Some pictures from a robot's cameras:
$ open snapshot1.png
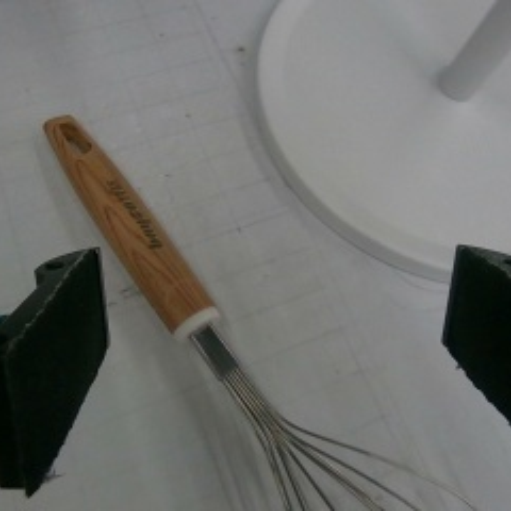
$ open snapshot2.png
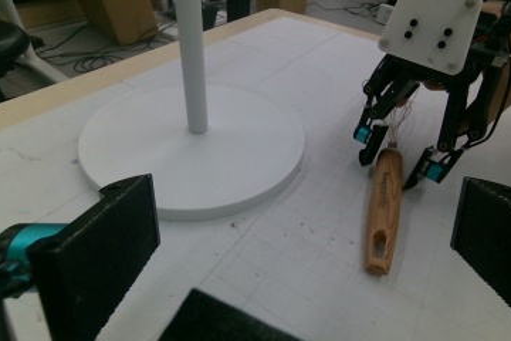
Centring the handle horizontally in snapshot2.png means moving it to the left.
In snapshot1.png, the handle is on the left.
